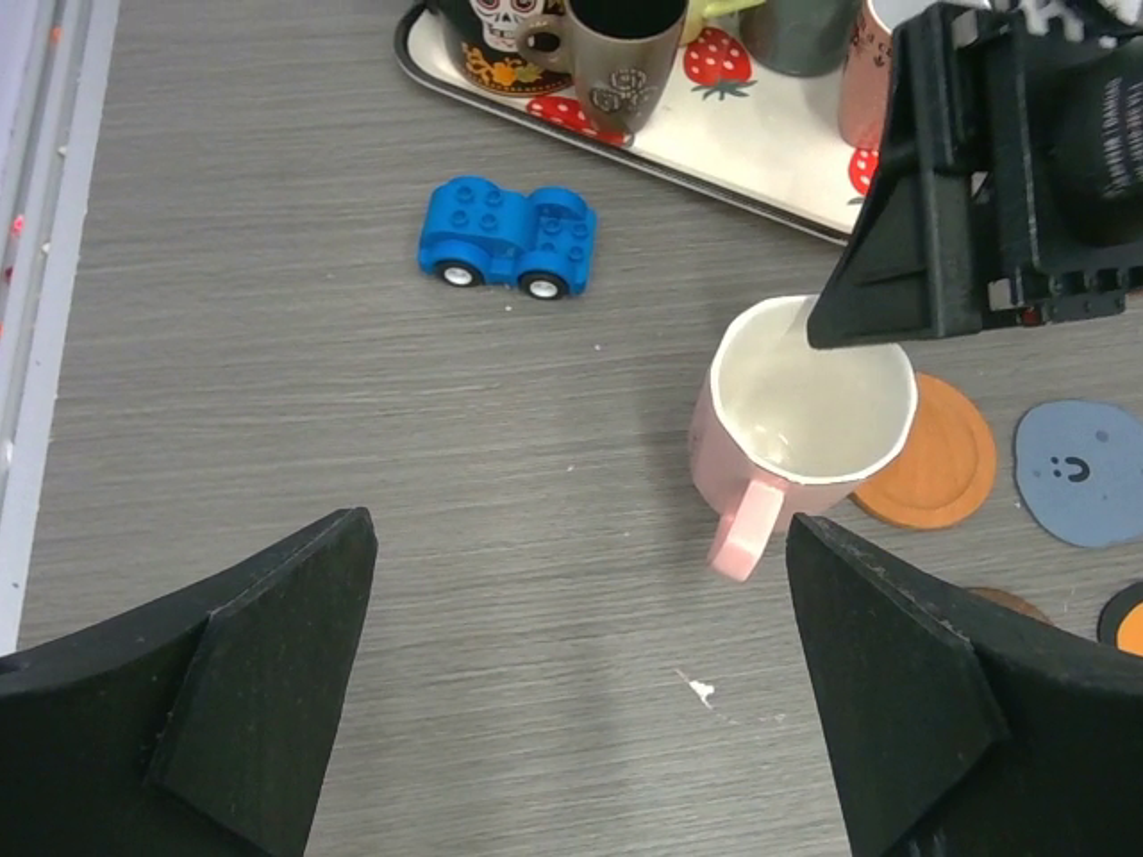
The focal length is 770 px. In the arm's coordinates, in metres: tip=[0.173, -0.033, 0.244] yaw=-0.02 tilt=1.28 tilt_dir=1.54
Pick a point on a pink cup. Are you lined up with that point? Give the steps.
Pink cup: at (806, 411)
Going straight down, the gripper lands at: (564, 665)
Gap right in the image ~ 0.106 m
Gap up in the image ~ 0.101 m
Image right, in the arm's axes = (cos(yaw), sin(yaw)) = (cos(-0.02), sin(-0.02)) = (1.000, -0.020)
Image up, in the arm's axes = (-sin(yaw), cos(yaw)) = (0.020, 1.000)
Move = gap right * image right + gap up * image up = 0.106 * (1.000, -0.020) + 0.101 * (0.020, 1.000) = (0.108, 0.099) m
Target = tip + move = (0.173, -0.033) + (0.108, 0.099) = (0.281, 0.066) m
Distance to move = sqrt(0.108**2 + 0.099**2) = 0.147 m
Lined up (within 0.02 m)? 0.147 >= 0.02, so no
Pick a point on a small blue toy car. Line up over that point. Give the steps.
Small blue toy car: at (506, 240)
Going straight down, the gripper lands at: (564, 665)
Gap right in the image ~ -0.034 m
Gap up in the image ~ 0.215 m
Image right, in the arm's axes = (cos(yaw), sin(yaw)) = (cos(-0.02), sin(-0.02)) = (1.000, -0.020)
Image up, in the arm's axes = (-sin(yaw), cos(yaw)) = (0.020, 1.000)
Move = gap right * image right + gap up * image up = -0.034 * (1.000, -0.020) + 0.215 * (0.020, 1.000) = (-0.030, 0.216) m
Target = tip + move = (0.173, -0.033) + (-0.030, 0.216) = (0.143, 0.183) m
Distance to move = sqrt((-0.030)**2 + 0.216**2) = 0.218 m
Lined up to begin with (within 0.02 m)? 0.218 >= 0.02, so no
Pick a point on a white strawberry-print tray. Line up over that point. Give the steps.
White strawberry-print tray: at (742, 141)
Going straight down, the gripper lands at: (564, 665)
Gap right in the image ~ 0.109 m
Gap up in the image ~ 0.318 m
Image right, in the arm's axes = (cos(yaw), sin(yaw)) = (cos(-0.02), sin(-0.02)) = (1.000, -0.020)
Image up, in the arm's axes = (-sin(yaw), cos(yaw)) = (0.020, 1.000)
Move = gap right * image right + gap up * image up = 0.109 * (1.000, -0.020) + 0.318 * (0.020, 1.000) = (0.115, 0.316) m
Target = tip + move = (0.173, -0.033) + (0.115, 0.316) = (0.288, 0.283) m
Distance to move = sqrt(0.115**2 + 0.316**2) = 0.336 m
Lined up to begin with (within 0.02 m)? 0.336 >= 0.02, so no
